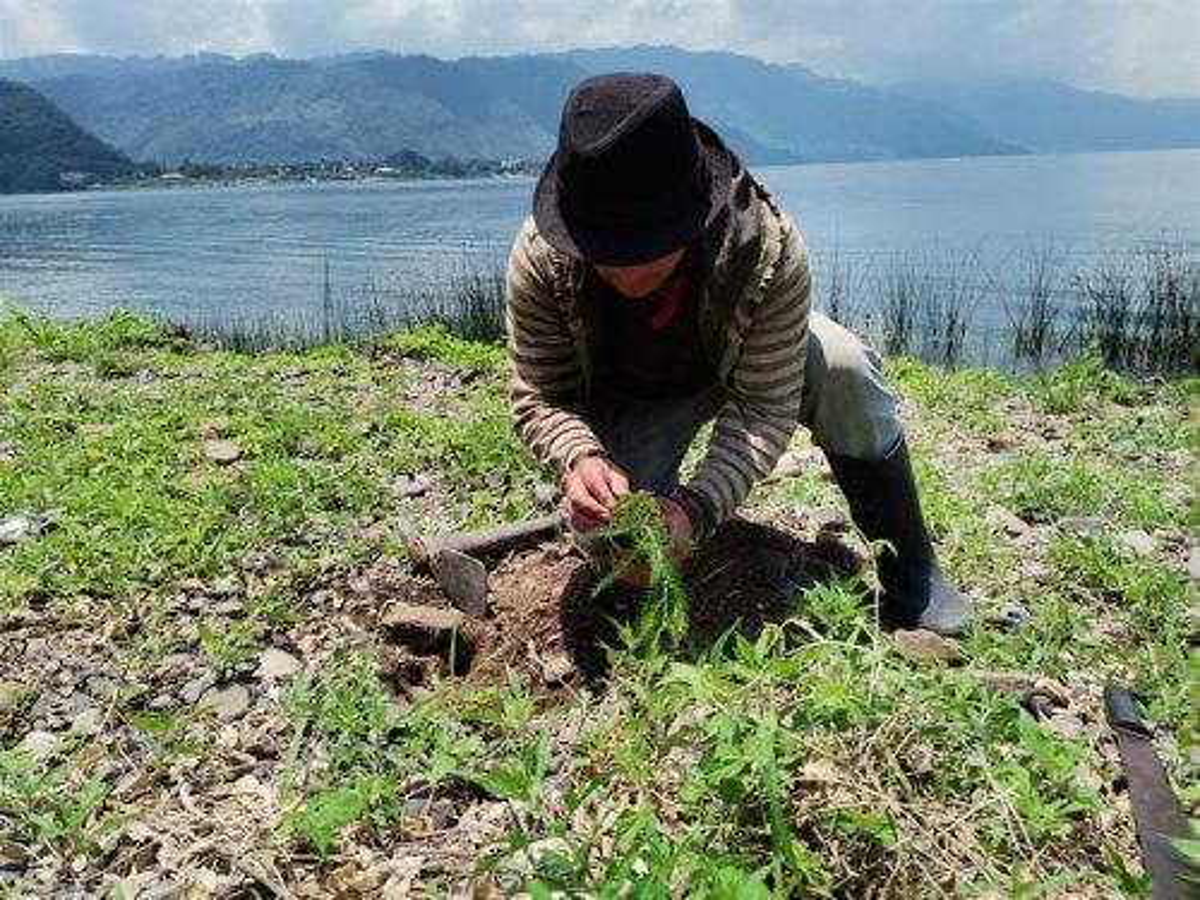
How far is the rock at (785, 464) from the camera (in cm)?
420.3
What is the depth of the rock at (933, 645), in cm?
251.2
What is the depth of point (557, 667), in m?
2.629
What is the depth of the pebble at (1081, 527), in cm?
370.7
